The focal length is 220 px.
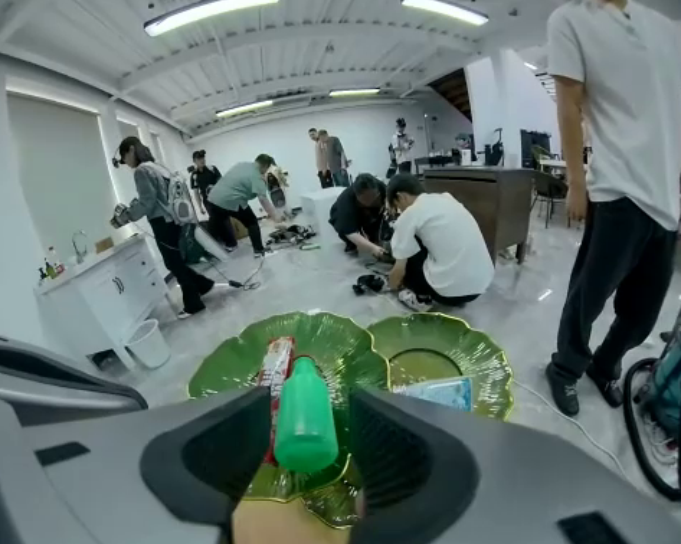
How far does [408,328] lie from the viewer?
31.4cm

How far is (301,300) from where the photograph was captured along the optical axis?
1641mm

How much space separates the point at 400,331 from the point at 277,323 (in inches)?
7.21

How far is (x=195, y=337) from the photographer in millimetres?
1362

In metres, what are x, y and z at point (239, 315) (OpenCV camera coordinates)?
(-0.781, 0.343, 1.559)

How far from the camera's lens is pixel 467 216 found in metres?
1.036

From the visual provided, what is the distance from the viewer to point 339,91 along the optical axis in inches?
156.24

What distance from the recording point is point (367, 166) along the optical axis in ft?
17.501

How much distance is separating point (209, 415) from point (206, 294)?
2.362 m

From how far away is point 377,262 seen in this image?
79.78 inches

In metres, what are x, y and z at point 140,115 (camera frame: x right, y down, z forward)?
(-3.116, -2.634, 2.210)

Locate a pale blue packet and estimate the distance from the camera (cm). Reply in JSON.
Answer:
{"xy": [435, 392], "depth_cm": 19.9}

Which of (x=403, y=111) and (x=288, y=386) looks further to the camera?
(x=403, y=111)

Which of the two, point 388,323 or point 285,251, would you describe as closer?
point 388,323

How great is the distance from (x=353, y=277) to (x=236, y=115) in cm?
507.8

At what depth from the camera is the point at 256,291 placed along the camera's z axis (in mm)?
1877

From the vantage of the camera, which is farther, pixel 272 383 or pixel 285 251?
pixel 285 251

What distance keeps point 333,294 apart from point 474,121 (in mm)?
4604

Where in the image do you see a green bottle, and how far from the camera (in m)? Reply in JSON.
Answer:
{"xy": [305, 420], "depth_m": 0.105}
